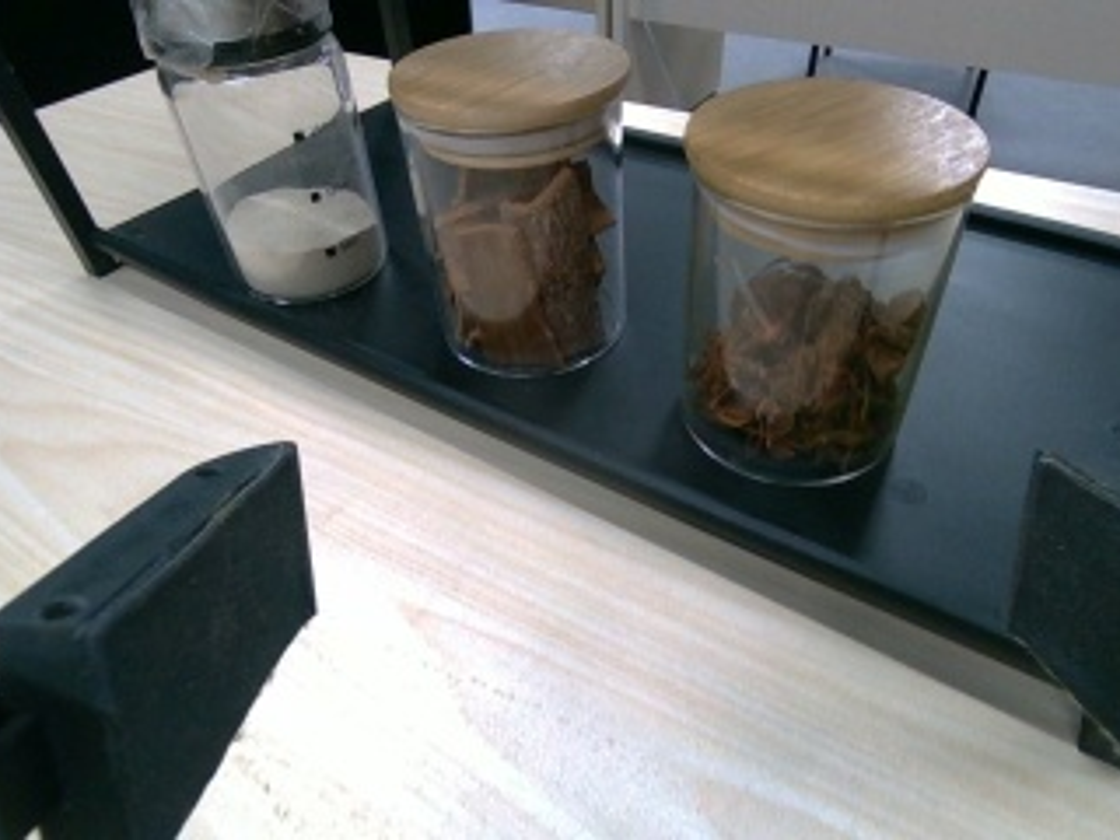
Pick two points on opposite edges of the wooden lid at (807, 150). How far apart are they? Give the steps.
Actual span ≈ 6.6 cm
Edge pixels: (687, 150), (988, 150)
Span in the image = 988 - 687 = 301 px
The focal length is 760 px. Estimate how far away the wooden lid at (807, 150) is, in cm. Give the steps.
Depth = focal length × actual span / span in the image = 760 × 6.6 / 301 = 16.7 cm
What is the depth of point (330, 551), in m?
0.212
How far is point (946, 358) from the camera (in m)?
0.250
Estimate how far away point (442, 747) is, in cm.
17.1
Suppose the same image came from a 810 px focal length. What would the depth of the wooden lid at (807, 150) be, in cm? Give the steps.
Depth = focal length × actual span / span in the image = 810 × 6.6 / 301 = 17.8 cm
